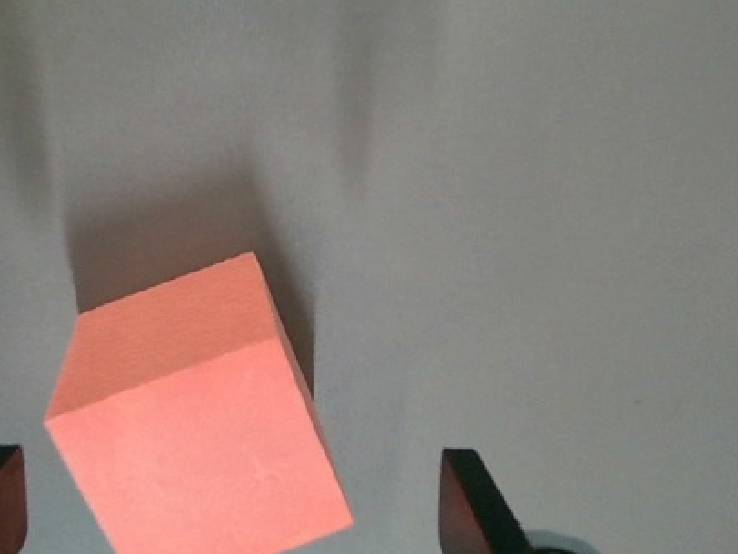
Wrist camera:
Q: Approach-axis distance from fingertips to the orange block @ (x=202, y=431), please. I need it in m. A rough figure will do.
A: 0.01 m
